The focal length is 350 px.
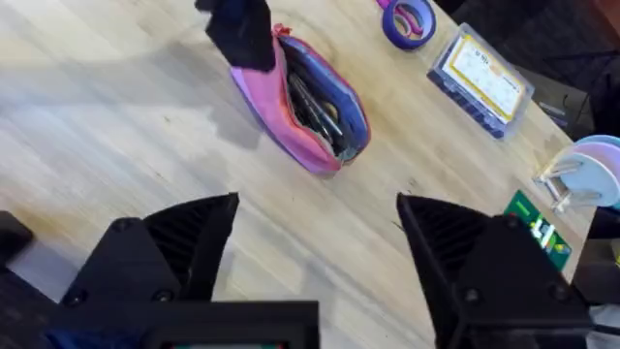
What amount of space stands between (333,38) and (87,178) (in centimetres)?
42.2

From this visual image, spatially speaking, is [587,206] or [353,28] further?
[587,206]

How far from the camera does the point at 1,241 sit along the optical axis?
14.32 inches

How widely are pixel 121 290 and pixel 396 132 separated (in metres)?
0.540

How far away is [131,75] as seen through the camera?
1.554 ft

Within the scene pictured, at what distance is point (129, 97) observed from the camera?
46.7cm

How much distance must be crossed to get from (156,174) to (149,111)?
0.086 meters

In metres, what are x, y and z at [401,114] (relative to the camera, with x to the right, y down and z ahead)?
(0.151, -0.095, 0.613)

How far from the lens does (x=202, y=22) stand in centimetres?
52.4

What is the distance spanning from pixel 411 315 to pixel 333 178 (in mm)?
238

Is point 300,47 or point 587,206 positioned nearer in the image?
point 300,47

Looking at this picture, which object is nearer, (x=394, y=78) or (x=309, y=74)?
(x=309, y=74)

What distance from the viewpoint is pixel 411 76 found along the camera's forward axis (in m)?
0.639

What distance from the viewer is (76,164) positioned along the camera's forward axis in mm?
429

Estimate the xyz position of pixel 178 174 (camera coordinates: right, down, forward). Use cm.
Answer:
(-17.9, 0.6, 46.7)

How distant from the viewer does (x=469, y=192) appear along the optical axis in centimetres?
62.7

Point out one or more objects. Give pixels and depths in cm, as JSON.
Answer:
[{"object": "purple tape roll", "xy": [408, 19], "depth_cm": 65.3}, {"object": "bag", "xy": [300, 97], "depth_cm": 51.4}]

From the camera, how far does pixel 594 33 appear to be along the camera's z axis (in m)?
2.352
